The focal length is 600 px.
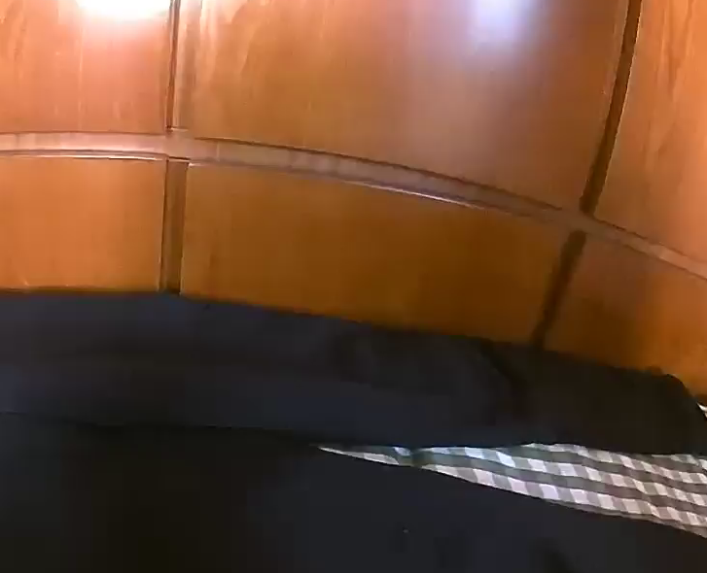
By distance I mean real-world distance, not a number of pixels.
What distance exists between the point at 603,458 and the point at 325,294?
0.926ft

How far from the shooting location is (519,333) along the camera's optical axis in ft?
1.994

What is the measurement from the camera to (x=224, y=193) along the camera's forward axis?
497 millimetres

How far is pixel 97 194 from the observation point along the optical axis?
1.559ft

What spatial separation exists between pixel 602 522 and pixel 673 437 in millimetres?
222

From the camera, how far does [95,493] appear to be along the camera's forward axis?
28.1cm

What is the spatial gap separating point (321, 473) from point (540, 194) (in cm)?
35.2

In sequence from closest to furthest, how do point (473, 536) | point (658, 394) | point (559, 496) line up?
point (473, 536) < point (559, 496) < point (658, 394)

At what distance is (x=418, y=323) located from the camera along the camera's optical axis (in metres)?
0.580

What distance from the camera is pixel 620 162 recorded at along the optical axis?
1.793ft

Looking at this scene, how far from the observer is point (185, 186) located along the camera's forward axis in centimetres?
48.8

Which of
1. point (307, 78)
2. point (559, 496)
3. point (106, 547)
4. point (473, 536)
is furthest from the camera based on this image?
point (307, 78)

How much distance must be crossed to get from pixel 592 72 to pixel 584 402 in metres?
0.295

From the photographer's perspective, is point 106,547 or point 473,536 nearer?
point 106,547

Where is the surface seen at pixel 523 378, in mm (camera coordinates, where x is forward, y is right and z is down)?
(507, 150, 70)

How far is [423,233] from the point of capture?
543 mm

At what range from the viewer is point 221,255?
0.518m

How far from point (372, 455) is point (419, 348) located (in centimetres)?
14.9

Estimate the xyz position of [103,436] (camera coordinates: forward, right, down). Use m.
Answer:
(0.320, -0.145, 0.086)

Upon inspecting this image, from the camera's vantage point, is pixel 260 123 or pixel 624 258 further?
pixel 624 258

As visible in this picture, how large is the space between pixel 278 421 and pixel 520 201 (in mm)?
321

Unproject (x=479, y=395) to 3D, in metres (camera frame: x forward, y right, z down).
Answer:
(0.453, 0.099, 0.078)

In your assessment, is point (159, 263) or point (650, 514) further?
point (159, 263)
